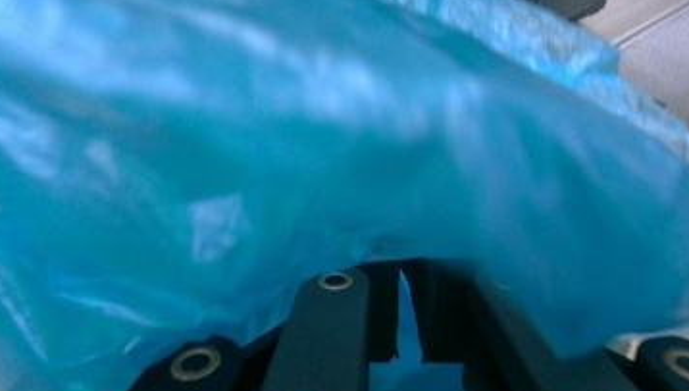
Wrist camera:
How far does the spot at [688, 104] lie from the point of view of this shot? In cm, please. 143 cm
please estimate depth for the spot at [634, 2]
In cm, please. 187 cm
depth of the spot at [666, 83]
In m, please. 1.50 m
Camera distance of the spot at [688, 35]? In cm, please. 169 cm
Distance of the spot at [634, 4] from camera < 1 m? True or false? false
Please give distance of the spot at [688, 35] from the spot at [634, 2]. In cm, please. 30 cm
